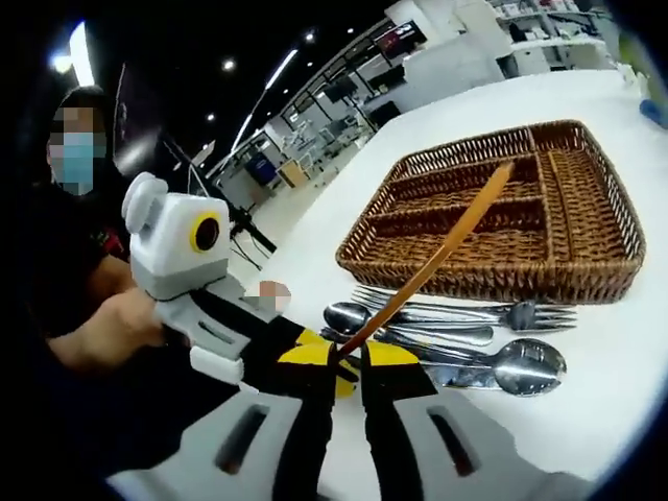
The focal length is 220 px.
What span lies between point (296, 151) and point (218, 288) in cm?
462.5

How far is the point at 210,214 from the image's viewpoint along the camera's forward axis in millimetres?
124

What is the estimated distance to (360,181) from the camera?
59.8 cm

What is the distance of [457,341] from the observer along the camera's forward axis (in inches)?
6.48

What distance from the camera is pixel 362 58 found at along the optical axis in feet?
11.56

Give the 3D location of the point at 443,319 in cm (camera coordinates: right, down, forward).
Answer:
(9.4, 7.3, 19.0)

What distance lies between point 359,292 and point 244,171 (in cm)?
647.1

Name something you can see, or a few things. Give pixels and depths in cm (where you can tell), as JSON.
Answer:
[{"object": "stick", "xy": [450, 245]}, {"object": "basket", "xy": [491, 282], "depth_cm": 15.0}, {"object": "spoon", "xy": [527, 365]}]

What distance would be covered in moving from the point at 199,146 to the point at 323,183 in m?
3.36

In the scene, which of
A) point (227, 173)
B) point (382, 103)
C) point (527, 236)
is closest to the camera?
point (527, 236)

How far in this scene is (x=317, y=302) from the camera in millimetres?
341

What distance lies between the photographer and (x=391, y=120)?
1.00m

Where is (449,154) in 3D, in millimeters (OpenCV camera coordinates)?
(178, -154, 329)

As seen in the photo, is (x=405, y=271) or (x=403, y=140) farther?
(x=403, y=140)

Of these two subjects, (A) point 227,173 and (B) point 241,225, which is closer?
(B) point 241,225

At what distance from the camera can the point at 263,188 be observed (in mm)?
5964

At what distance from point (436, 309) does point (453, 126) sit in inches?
20.37

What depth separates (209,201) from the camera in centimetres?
12.4
